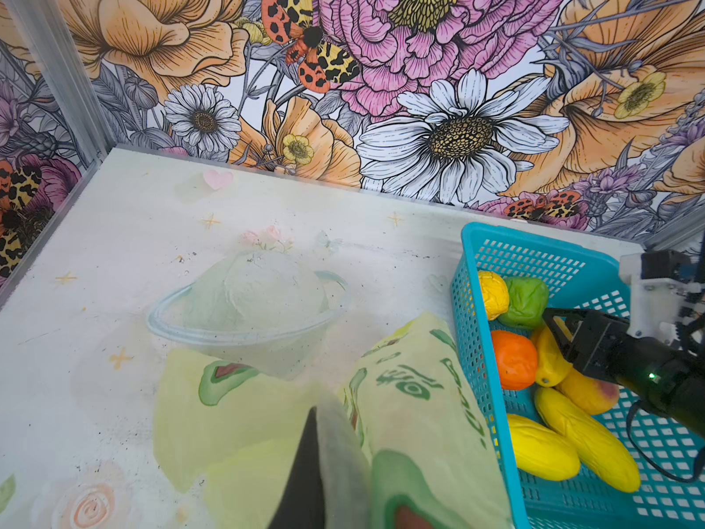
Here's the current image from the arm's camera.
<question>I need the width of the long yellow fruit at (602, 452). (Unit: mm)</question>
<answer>~43 mm</answer>
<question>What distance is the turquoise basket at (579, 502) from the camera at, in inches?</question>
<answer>~14.1 in</answer>
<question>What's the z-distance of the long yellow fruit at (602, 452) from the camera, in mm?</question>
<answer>~338 mm</answer>
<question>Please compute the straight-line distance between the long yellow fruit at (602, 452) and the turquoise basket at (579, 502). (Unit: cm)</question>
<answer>~7.1 cm</answer>
